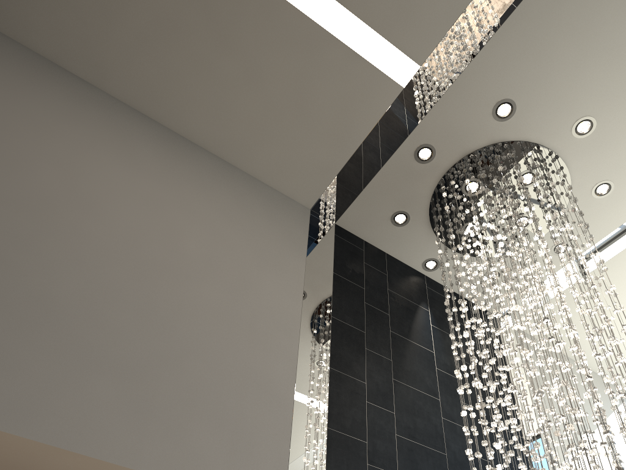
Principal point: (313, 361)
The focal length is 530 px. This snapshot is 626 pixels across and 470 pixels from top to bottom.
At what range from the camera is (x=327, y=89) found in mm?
4315

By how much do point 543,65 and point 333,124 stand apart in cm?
169

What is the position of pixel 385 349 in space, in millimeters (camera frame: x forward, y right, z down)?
(4755, 653, -108)

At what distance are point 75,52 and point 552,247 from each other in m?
4.73

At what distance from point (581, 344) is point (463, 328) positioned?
6.49 feet

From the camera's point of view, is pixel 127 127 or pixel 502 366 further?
pixel 127 127

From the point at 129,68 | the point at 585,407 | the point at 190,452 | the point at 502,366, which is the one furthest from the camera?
the point at 585,407

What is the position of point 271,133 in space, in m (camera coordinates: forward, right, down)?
(4.64, -0.37, -2.01)

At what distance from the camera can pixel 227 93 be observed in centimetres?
439

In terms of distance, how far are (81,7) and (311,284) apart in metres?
2.71

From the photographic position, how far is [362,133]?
4601 mm

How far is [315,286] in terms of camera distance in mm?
4660

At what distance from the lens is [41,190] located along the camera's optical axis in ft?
11.6

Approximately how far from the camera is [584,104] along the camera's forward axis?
4313mm

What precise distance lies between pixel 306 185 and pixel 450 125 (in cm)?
138

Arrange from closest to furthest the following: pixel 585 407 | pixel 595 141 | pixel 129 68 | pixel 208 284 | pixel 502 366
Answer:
pixel 502 366 < pixel 208 284 < pixel 129 68 < pixel 595 141 < pixel 585 407

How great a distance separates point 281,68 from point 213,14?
61 cm

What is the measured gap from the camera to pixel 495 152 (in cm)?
459

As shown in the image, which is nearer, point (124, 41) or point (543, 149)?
point (124, 41)

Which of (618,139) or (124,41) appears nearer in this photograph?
(124,41)

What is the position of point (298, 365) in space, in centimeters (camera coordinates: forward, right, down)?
(405, -11, 3)

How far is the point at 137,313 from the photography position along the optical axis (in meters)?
3.47

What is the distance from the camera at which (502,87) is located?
4.24 metres
